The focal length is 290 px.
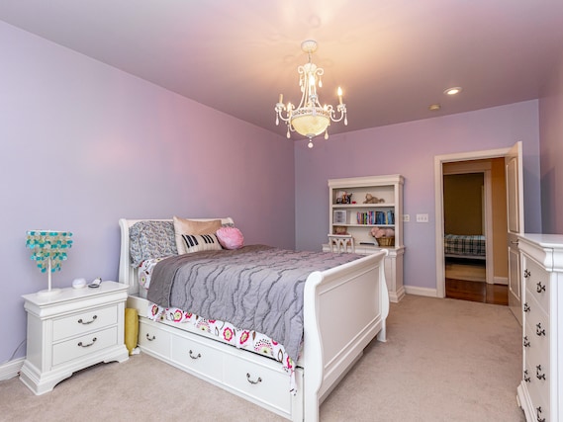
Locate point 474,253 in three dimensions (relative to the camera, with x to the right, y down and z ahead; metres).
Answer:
(4.33, 0.95, 6.37)

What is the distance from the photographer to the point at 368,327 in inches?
94.7

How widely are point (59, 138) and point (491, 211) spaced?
5.94 metres

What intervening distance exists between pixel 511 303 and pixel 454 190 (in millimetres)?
4785

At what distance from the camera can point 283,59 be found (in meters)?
2.63

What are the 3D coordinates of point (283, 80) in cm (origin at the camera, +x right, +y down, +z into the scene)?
(3, -136, 303)

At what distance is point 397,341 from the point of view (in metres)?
2.67

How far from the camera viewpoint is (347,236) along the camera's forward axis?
4.06 m

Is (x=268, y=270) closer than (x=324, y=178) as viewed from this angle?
Yes

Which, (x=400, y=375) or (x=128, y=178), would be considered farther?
(x=128, y=178)

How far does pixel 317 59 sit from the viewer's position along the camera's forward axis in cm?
262

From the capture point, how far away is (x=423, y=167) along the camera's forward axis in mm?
4234

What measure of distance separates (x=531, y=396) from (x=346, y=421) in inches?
38.7

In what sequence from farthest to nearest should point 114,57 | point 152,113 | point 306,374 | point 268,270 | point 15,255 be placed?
1. point 152,113
2. point 114,57
3. point 15,255
4. point 268,270
5. point 306,374

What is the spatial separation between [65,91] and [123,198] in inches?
39.6

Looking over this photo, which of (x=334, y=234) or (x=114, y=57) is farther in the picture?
(x=334, y=234)

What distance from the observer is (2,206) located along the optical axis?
2.22m

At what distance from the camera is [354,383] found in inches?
78.8

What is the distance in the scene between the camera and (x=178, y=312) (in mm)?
2266

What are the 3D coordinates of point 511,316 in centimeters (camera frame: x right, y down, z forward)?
(263, 121, 324)

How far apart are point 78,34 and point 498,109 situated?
15.2 feet

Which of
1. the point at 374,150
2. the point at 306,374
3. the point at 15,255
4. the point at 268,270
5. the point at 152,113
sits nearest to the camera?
the point at 306,374

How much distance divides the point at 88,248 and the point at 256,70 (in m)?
2.26
